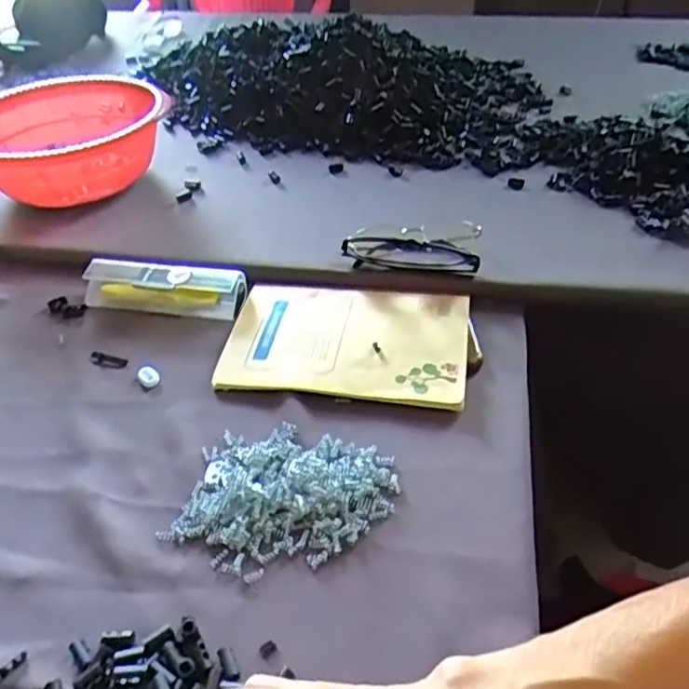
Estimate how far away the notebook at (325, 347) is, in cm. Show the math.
Opposite edges: (229, 334), (468, 353)
Real size ≈ 20.9 cm
Size in pixels = √((468 − 229)² + (353 − 334)²) = 240 px
Focal length ≈ 650 px
Distance from the camera = focal length × real size / size in pixels = 650 × 20.9 / 240 = 56.6 cm
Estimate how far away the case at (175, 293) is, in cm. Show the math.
Opposite edges: (82, 278), (247, 292)
Real size ≈ 15.8 cm
Size in pixels = √((247 − 82)² + (292 − 278)²) = 166 px
Distance from the camera = focal length × real size / size in pixels = 650 × 15.8 / 166 = 61.9 cm
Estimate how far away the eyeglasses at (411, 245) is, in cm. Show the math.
Opposite edges: (340, 249), (479, 256)
Real size ≈ 13.5 cm
Size in pixels = √((479 − 340)² + (256 − 249)²) = 139 px
Distance from the camera = focal length × real size / size in pixels = 650 × 13.5 / 139 = 63.1 cm
